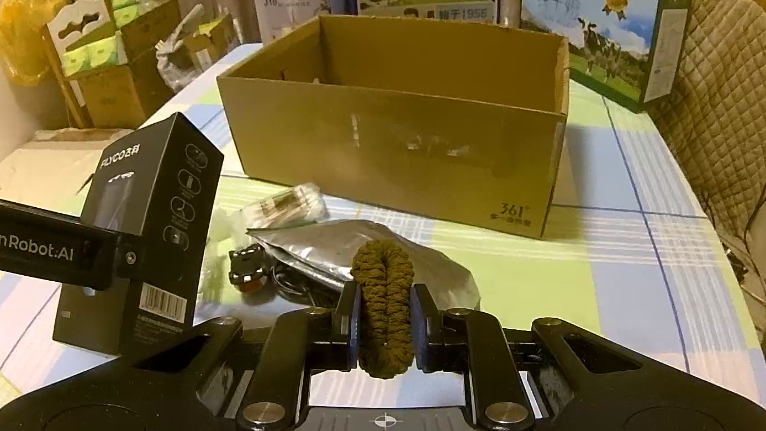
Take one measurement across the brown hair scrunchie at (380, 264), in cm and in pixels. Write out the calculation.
Physical size ≈ 4.3 cm
Edge pixels: (382, 240), (382, 378)
Apparent size = 378 − 240 = 138 px
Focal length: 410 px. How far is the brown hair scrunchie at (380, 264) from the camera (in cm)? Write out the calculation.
Depth = focal length × physical size ÷ apparent size = 410 × 4.3 ÷ 138 = 12.8 cm
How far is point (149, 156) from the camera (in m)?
0.19
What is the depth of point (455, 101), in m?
0.30
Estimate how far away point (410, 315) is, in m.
0.12
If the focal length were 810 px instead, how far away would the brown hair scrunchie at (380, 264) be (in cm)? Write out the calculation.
Depth = focal length × physical size ÷ apparent size = 810 × 4.3 ÷ 138 = 25.2 cm
